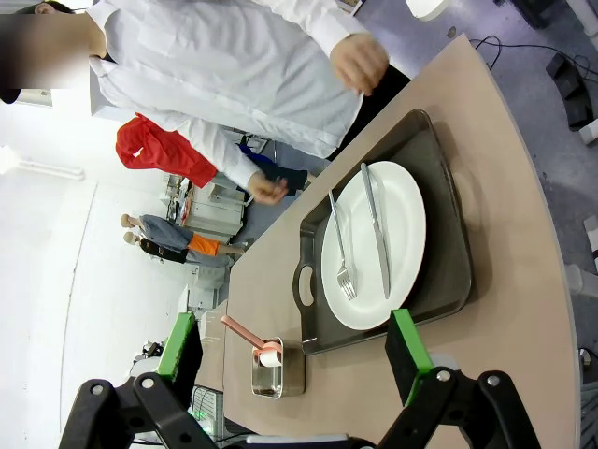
[request] What distance is the tray @ x=449, y=234 from the camera at?
(1) 0.38 m (2) 0.62 m
[reply] 1
[request] What distance is the spot at pixel x=242, y=196 from the camera at?
(1) 7.55 m (2) 5.00 m (3) 3.31 m (4) 11.39 m
[reply] 2
[request] What distance is the spot at pixel x=68, y=258 from the camera at?
(1) 0.94 m (2) 1.99 m (3) 4.25 m
[reply] 3
